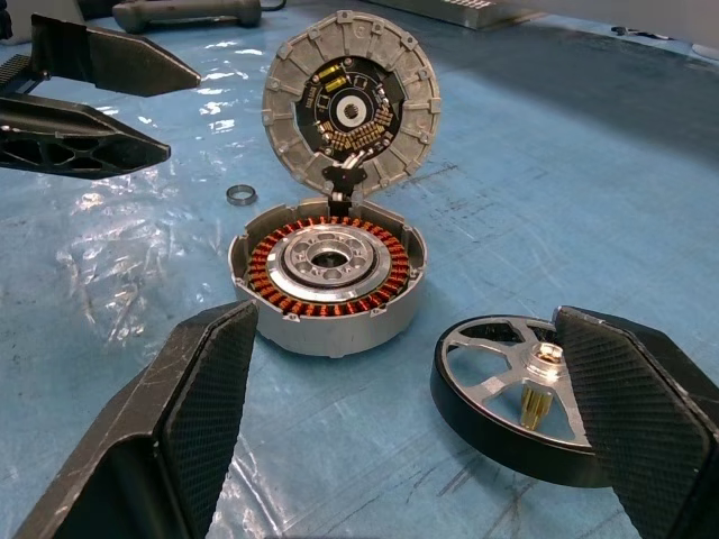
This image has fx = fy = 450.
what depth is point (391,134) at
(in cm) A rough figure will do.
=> around 23 centimeters
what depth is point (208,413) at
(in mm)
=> around 73 millimeters
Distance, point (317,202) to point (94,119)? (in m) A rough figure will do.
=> around 0.11 meters
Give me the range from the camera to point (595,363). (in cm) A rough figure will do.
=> around 9 centimeters
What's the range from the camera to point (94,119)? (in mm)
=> around 148 millimeters
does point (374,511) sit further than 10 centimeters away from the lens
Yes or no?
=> yes
